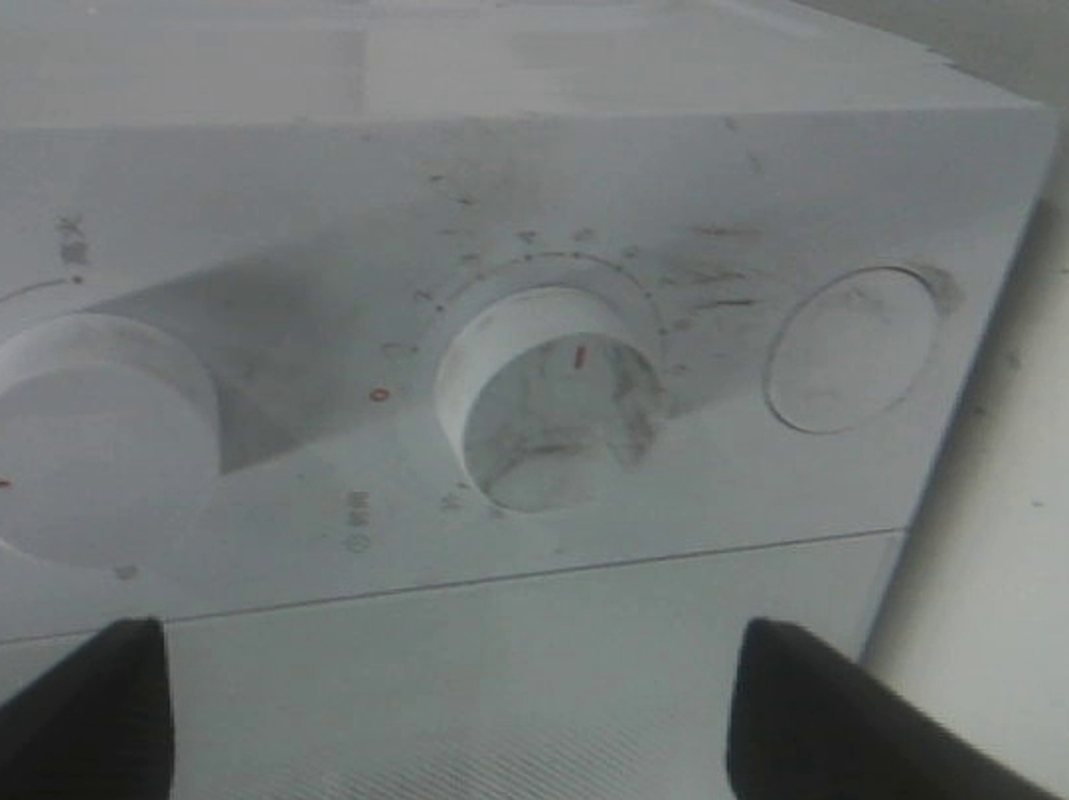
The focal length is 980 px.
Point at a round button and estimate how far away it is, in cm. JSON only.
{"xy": [89, 439], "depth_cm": 14.4}
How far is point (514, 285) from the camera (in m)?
0.164
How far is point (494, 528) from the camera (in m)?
0.193
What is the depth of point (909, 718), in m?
0.094
